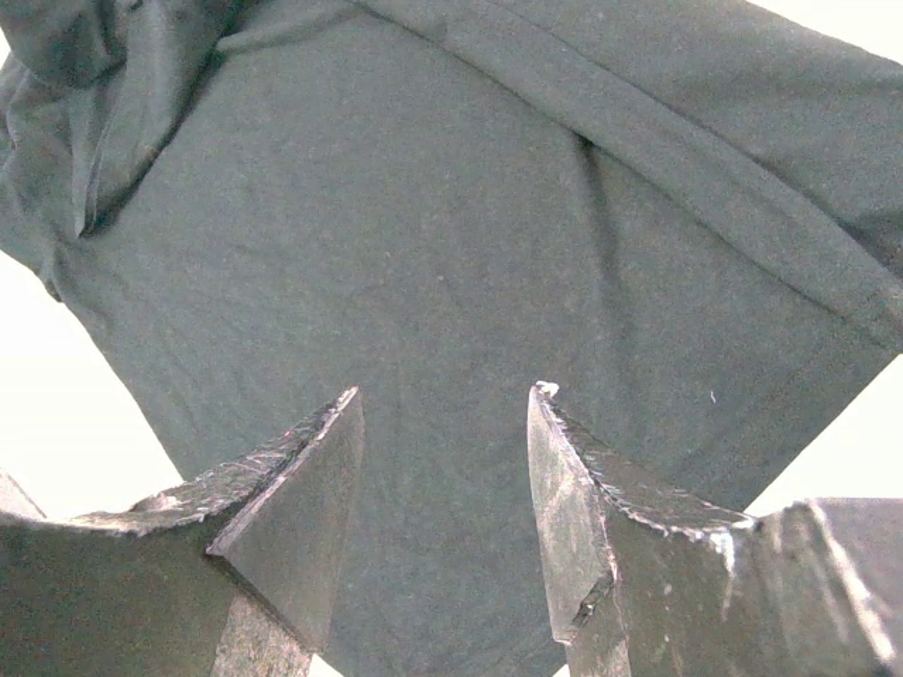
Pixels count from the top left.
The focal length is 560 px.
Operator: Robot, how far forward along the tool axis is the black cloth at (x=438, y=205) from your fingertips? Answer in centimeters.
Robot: 16.5
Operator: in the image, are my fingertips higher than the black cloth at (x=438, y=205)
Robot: no
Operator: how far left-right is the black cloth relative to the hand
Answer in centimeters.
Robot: left 1.0
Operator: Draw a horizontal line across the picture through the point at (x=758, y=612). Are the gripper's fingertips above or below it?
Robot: above
